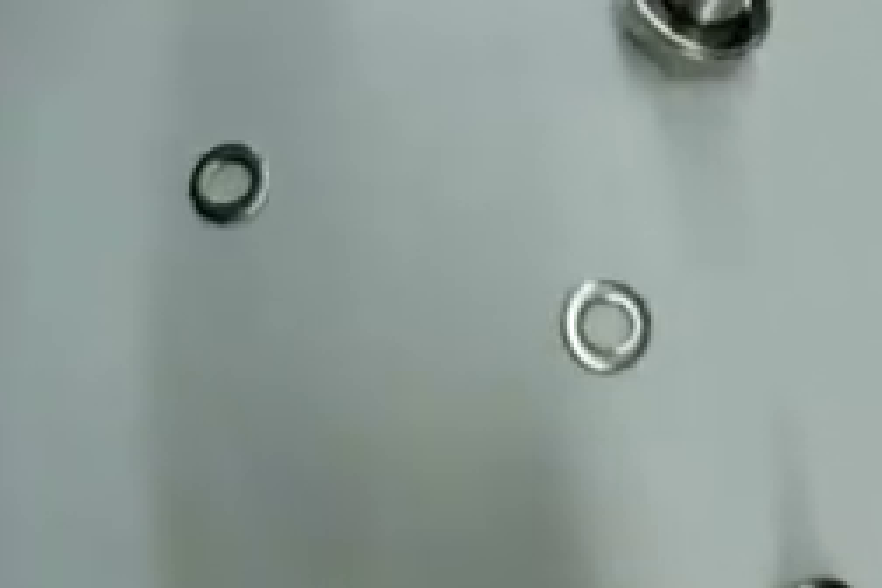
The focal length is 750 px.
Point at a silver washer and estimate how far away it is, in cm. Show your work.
Pixel: (603, 292)
Endpoints: (605, 281), (605, 372)
Apparent span = 372 − 281 = 91 px
True span ≈ 1.9 cm
Depth = focal length × true span / apparent span = 750 × 1.9 / 91 = 15.7 cm
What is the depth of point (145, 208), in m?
0.161
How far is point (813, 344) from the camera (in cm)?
15.1
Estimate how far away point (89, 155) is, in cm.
16.5
